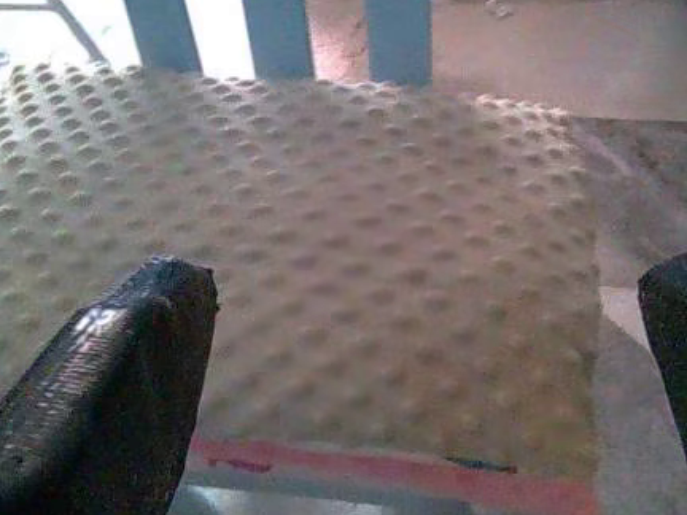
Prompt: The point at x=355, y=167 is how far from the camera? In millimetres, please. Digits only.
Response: 357

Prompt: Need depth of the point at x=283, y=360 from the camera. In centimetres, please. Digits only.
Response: 29.6

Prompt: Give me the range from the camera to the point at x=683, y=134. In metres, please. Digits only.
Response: 0.886

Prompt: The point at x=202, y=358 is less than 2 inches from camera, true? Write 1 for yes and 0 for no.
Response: 0

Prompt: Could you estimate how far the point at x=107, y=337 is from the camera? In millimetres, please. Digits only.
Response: 74

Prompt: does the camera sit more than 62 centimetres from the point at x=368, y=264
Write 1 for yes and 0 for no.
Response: 0

